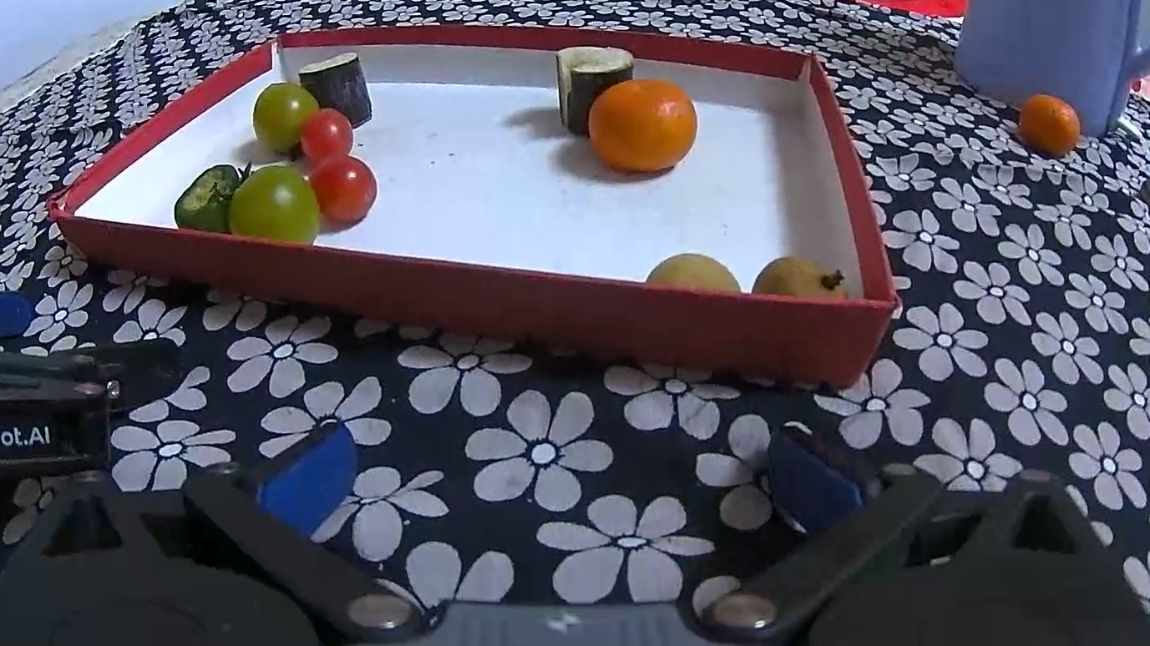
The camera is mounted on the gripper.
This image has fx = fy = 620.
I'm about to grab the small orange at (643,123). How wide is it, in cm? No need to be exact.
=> 4 cm
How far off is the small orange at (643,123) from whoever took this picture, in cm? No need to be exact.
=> 24 cm
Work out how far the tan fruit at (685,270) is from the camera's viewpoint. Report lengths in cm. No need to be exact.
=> 17 cm
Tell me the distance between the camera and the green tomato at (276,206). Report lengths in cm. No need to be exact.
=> 20 cm
